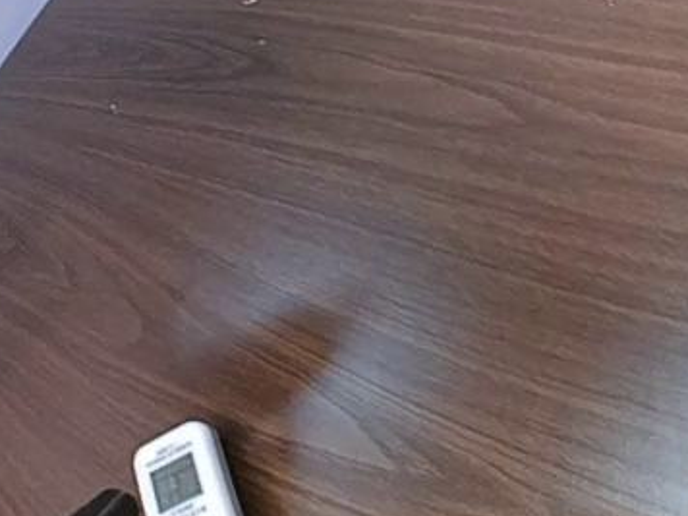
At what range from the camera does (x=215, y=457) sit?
0.996 feet

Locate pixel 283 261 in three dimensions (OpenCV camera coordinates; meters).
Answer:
(-0.033, 0.002, 0.359)

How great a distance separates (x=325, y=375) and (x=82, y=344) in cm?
18.3

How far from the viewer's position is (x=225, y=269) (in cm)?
37.4

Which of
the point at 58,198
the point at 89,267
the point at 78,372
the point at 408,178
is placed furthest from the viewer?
the point at 58,198

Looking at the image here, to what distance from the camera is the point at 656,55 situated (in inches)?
12.06

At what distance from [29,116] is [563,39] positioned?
48.5 centimetres

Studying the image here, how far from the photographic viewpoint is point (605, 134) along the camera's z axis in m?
0.302

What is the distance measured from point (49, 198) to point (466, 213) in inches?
13.61

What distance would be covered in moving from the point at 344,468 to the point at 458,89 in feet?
0.692

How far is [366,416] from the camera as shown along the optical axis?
0.980 ft

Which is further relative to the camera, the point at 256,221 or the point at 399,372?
the point at 256,221

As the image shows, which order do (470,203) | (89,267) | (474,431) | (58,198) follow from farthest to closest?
(58,198)
(89,267)
(470,203)
(474,431)

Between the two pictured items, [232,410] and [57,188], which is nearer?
[232,410]

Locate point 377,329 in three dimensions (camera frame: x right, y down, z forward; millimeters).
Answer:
(16, 34, 315)

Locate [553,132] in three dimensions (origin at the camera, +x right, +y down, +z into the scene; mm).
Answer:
(106, -63, 317)

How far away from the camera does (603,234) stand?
28.2cm

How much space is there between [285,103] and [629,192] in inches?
8.82

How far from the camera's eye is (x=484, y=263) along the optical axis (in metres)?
0.304

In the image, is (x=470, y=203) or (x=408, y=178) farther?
(x=408, y=178)

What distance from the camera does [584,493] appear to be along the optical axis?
24.1 centimetres

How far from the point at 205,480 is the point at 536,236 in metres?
0.194

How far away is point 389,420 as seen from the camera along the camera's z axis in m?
0.293
